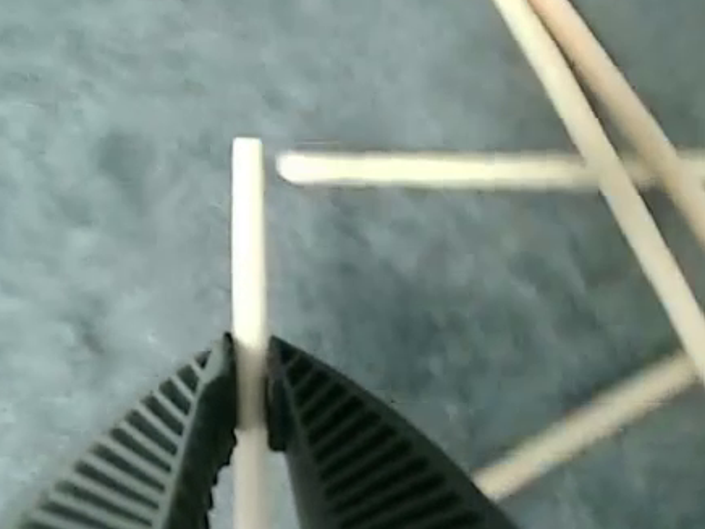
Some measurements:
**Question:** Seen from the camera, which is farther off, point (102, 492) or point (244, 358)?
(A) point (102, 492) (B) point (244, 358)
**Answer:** (B) point (244, 358)

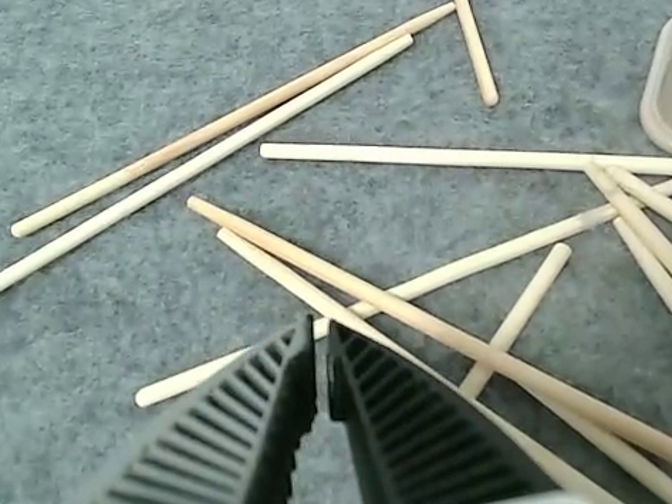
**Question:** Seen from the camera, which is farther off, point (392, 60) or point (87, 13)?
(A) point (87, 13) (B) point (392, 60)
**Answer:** (A) point (87, 13)

